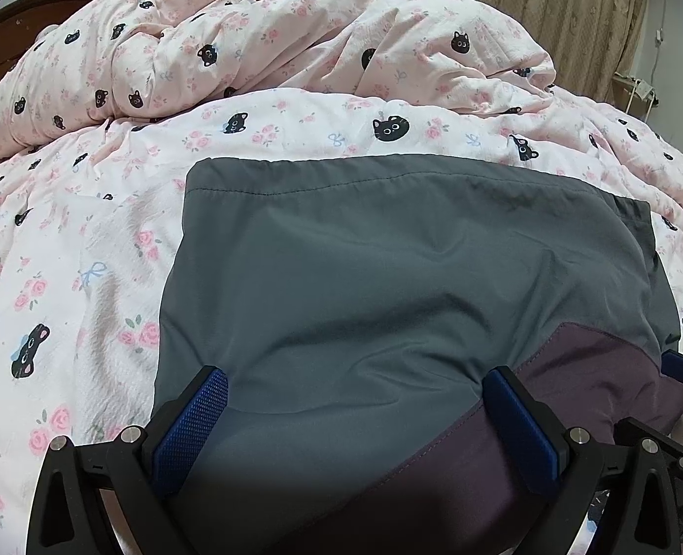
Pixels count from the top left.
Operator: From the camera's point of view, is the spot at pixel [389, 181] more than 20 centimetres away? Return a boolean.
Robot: false
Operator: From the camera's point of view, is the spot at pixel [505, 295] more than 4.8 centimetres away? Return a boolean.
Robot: true
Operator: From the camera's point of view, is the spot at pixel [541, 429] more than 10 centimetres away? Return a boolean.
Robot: false
